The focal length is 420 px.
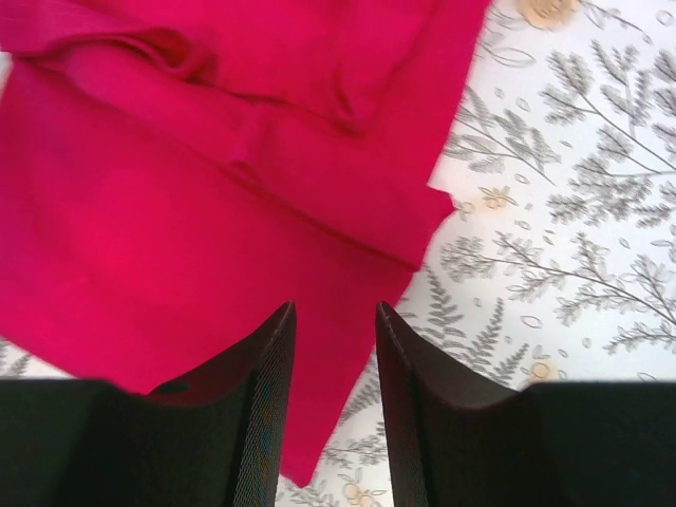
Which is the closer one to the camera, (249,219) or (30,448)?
(30,448)

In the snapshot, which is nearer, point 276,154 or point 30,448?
point 30,448

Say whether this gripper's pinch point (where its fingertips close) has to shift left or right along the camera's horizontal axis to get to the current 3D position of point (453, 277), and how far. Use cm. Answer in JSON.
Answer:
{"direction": "right", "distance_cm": 6.2}

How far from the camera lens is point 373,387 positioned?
0.229 m

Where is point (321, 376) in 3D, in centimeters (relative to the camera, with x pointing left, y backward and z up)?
(0.9, -22.4, -6.4)

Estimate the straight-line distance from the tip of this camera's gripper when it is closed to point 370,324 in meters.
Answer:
0.077

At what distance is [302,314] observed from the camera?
8.76 inches

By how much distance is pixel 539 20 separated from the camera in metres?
0.202

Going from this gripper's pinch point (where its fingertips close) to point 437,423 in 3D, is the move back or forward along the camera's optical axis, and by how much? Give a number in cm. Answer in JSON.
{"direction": "back", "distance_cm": 9.5}

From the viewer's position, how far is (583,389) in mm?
34

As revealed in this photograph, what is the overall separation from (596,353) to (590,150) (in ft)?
0.342

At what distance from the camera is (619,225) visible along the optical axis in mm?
208

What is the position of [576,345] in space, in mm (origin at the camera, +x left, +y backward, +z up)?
(-125, -216, -46)

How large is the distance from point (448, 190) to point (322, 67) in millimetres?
87

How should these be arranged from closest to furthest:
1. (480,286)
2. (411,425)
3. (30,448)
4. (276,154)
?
(30,448) → (411,425) → (276,154) → (480,286)

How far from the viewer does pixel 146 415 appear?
0.138 ft

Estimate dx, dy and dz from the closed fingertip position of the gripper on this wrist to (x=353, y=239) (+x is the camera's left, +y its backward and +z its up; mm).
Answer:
(-9, -49, 28)

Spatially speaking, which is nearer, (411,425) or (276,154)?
(411,425)

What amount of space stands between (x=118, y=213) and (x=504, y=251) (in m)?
0.207

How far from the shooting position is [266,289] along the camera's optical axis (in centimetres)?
22.3

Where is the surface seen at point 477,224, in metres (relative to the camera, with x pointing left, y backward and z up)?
(-0.072, -0.215, 0.017)

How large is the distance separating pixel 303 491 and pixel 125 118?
0.755 feet

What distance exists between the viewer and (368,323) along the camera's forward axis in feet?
0.727

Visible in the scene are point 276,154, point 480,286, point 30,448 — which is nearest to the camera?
point 30,448

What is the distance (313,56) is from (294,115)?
0.030m

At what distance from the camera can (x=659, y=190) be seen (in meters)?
0.204

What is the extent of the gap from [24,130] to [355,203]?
18.5 centimetres
